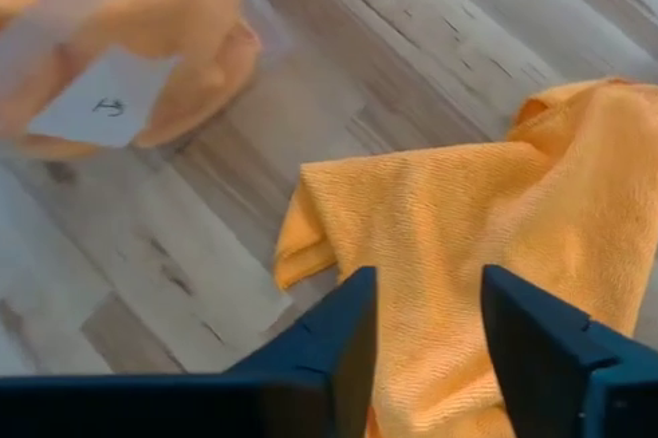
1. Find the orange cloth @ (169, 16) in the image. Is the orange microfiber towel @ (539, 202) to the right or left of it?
right
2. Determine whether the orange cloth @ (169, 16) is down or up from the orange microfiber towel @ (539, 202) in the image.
up
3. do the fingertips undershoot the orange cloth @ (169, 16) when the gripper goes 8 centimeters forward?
yes
